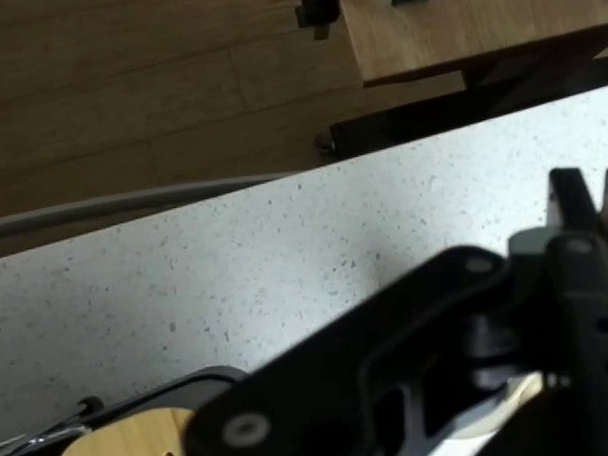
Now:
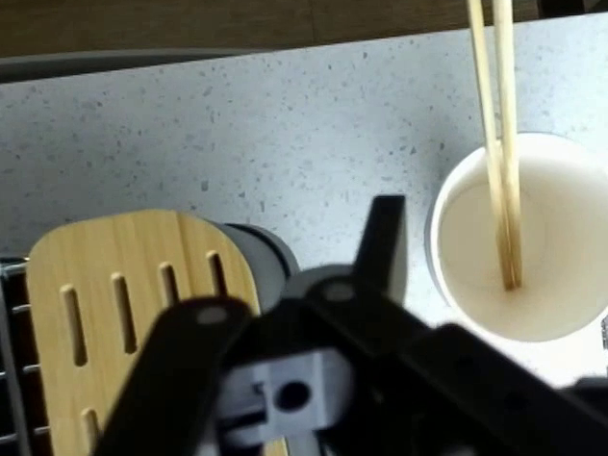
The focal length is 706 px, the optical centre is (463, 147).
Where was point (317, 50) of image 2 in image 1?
[257, 189]
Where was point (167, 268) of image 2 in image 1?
[168, 455]
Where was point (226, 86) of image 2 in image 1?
[179, 234]
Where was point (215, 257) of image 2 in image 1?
hidden
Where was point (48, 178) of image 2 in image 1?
[29, 344]
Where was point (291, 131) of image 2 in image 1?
[244, 264]
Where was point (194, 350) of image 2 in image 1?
on the gripper
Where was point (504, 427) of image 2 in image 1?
on the gripper
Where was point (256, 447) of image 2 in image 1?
on the gripper
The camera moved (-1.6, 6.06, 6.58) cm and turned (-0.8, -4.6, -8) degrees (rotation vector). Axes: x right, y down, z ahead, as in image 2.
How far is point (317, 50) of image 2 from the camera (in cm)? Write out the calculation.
In image 1: (257, 189)
Lens distortion: small
Corrected for the turn = (257, 189) rotated by (0.8, 4.6, 8) degrees = (314, 154)
Shift in y = 154 - 50 = 104 px
Pixels from centre = 154 - 147 = 7 px
Depth = (focal length * move down - pixels from centre * move ahead) / shift = (706 * 6.06 - 7 * 6.58) / 104 = (4278.36 - 46.06) / 104 = 4232.3 / 104 = 40.7 cm
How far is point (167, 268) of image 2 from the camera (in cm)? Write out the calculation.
In image 1: (168, 455)
Lens distortion: small
Corrected for the turn = (168, 455) rotated by (0.8, 4.6, 8) degrees = (196, 395)
Shift in y = 395 - 268 = 127 px
Pixels from centre = 395 - 147 = 248 px
Depth = (focal length * move down - pixels from centre * move ahead) / shift = (706 * 6.06 - 248 * 6.58) / 127 = (4278.36 - 1631.84) / 127 = 2646.52 / 127 = 20.8 cm
